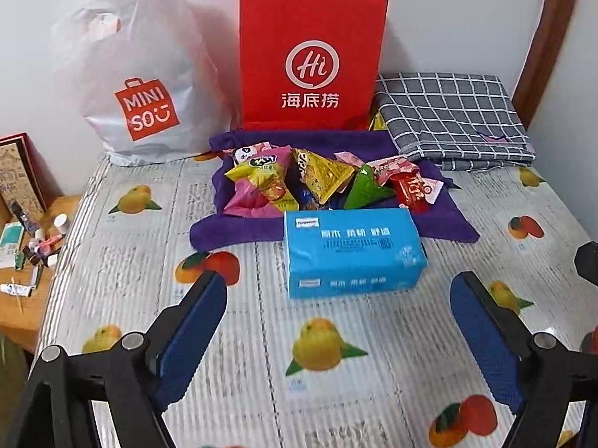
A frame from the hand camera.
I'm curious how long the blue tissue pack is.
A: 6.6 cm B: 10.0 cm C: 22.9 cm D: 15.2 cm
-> D
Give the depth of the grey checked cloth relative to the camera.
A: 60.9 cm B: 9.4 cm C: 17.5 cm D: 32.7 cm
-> A
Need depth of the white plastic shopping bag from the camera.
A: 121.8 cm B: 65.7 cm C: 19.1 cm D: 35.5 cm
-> D
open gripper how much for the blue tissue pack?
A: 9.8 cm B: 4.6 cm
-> A
